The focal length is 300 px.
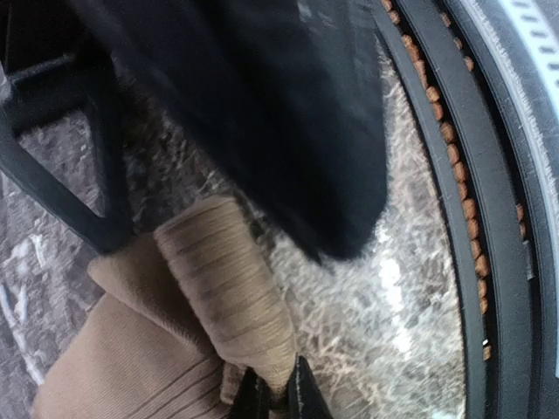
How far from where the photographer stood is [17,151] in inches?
2.71

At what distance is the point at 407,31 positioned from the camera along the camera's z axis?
113 millimetres

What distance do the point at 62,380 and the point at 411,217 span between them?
0.174 m

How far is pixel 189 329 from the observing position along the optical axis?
0.329ft

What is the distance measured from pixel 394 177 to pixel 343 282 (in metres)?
0.043

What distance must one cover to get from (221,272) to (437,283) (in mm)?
80

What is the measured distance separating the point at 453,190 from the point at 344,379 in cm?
8.5

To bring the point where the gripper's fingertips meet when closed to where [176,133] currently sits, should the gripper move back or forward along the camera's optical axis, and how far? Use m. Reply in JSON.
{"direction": "forward", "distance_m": 0.022}

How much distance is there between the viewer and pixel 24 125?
72 millimetres

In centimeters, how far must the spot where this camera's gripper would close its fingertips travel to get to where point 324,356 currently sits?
2.0

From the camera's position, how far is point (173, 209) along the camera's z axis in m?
0.112

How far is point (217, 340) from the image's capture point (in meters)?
0.085

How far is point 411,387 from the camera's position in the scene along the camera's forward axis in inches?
3.84

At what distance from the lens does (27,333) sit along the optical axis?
11.2cm

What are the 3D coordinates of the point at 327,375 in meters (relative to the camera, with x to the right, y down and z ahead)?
(0.021, 0.063, 0.101)

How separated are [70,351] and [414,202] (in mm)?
163

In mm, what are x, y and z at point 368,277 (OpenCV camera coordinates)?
(35, 24, 104)

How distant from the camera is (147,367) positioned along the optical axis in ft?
0.341

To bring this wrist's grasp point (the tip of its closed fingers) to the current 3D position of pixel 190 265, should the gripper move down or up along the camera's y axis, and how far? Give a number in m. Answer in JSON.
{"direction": "up", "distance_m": 0.038}

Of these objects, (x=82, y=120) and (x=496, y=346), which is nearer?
(x=496, y=346)

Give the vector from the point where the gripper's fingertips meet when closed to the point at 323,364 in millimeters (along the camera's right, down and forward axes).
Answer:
(17, 4, 9)

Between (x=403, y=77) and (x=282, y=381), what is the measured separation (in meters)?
0.123

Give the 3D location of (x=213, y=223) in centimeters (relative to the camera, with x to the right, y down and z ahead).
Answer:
(-1.7, 0.4, 8.8)
